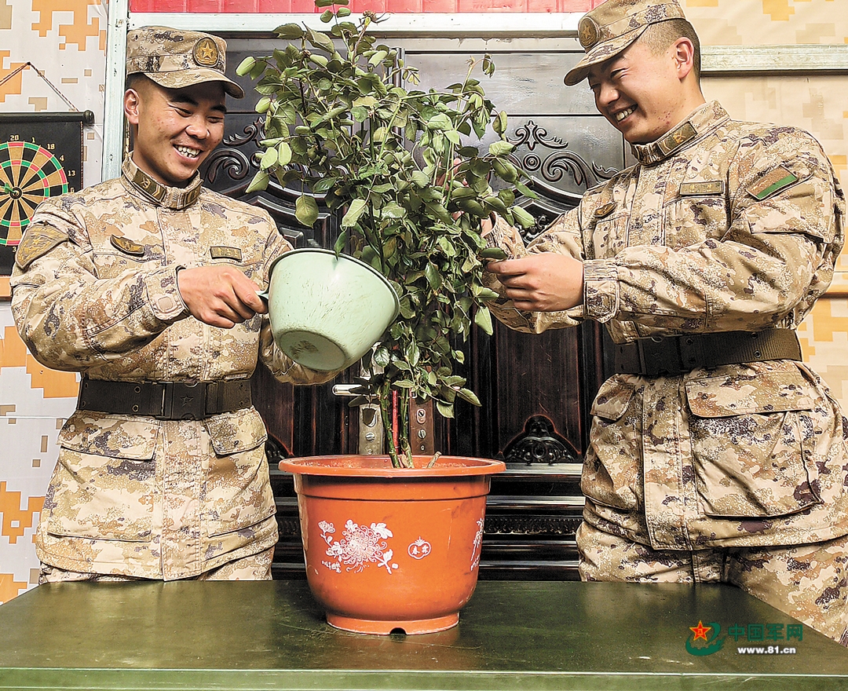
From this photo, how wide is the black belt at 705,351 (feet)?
0.2 ft
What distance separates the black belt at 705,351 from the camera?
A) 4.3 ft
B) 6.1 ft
B)
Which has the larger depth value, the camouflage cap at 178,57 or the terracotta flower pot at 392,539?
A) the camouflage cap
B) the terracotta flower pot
A)
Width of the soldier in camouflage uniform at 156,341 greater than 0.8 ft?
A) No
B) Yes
B)
